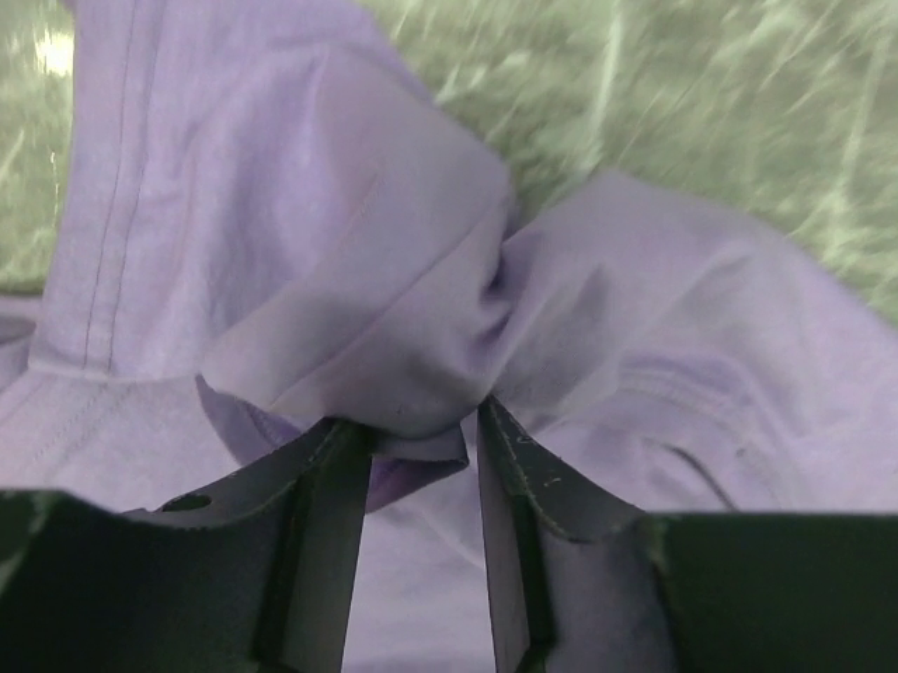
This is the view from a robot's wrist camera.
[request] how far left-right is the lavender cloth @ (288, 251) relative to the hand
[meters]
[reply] Left: 0.045 meters
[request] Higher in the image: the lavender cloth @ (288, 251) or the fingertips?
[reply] The lavender cloth @ (288, 251)
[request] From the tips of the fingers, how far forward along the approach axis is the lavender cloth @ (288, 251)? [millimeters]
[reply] Approximately 50 millimeters
